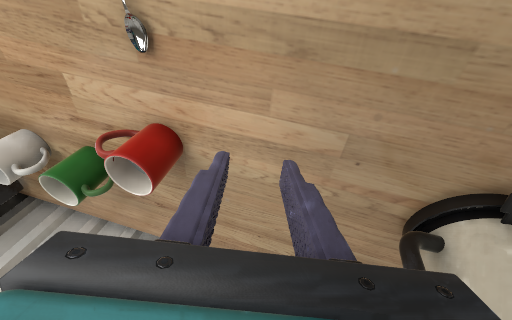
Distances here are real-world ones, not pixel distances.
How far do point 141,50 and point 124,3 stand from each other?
0.053 m

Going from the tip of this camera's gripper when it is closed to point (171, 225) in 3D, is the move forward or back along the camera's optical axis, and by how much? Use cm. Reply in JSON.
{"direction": "back", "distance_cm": 10.8}

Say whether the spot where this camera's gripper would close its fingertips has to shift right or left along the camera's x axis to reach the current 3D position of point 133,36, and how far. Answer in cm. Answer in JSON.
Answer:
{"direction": "left", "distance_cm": 15.8}

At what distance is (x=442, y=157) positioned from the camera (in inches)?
12.05

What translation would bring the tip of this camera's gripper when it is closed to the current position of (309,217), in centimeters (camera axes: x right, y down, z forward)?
(2.8, 2.2, -8.6)

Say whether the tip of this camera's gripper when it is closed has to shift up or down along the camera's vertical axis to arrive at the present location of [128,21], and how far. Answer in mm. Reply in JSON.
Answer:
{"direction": "up", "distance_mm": 181}

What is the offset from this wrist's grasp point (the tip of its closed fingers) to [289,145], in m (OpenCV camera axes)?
(0.051, -0.029, 0.150)

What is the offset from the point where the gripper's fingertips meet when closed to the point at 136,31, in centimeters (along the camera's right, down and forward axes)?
(-15.3, -17.3, 10.3)

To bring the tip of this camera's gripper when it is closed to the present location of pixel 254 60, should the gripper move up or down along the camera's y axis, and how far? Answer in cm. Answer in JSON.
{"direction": "up", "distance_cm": 13.0}

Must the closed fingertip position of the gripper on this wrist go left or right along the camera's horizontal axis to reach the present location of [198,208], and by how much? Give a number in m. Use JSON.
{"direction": "left", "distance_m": 0.026}

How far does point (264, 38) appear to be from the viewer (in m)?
0.277

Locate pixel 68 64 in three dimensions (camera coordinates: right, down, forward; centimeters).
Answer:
(-29.4, -15.0, 37.8)

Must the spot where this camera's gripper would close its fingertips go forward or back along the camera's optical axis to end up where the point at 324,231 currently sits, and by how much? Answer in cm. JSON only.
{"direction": "back", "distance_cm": 9.7}

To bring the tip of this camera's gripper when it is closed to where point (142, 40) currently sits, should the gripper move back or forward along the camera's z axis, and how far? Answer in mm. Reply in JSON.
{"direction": "forward", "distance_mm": 108}

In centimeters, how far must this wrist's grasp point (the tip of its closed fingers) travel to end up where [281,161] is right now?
17.8

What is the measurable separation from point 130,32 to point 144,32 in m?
0.019

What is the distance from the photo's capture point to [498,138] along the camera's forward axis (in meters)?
0.275

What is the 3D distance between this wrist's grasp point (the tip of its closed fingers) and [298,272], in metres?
0.140

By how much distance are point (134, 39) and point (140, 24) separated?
0.86 inches

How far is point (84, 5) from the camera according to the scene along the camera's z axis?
312 mm
